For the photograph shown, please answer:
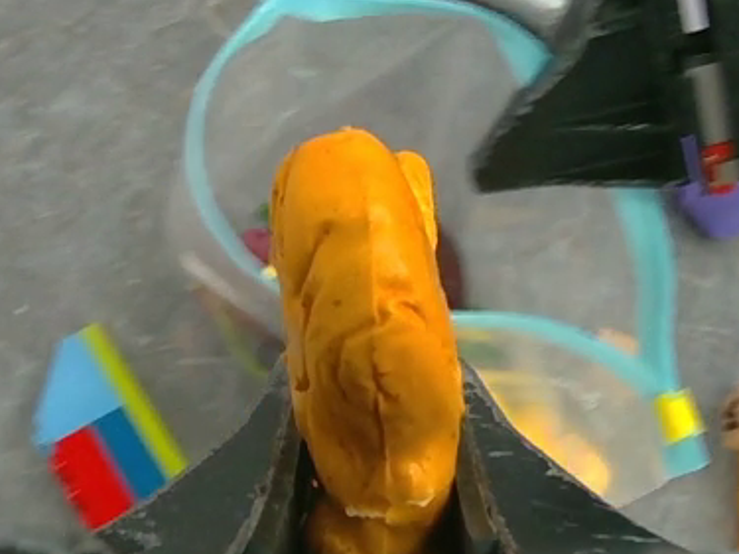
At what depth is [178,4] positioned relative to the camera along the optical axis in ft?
2.02

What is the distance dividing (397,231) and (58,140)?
0.49 m

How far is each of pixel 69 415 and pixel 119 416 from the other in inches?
0.91

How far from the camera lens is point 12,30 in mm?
576

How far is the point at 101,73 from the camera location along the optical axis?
0.57 m

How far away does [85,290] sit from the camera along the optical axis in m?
0.49

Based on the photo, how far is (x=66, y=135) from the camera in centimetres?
54.0

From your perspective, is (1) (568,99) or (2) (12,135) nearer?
(1) (568,99)

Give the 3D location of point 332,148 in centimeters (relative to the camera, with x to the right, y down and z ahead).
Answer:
(-0.4, -1.4, 9.6)

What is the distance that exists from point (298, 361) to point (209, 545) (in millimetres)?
28

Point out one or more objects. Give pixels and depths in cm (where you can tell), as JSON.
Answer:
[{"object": "light-blue zipper", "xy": [410, 2]}, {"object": "lumpy orange-yellow toy food", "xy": [367, 328], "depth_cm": 9.1}]

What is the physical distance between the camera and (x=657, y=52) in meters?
0.25

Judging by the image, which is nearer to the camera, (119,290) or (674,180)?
(674,180)

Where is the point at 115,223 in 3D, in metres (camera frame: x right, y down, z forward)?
(-0.152, -0.032, 0.514)

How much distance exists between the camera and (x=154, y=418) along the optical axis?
42.5 cm

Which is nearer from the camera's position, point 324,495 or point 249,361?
point 324,495

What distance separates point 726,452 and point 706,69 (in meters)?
0.33

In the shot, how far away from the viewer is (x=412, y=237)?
96 millimetres
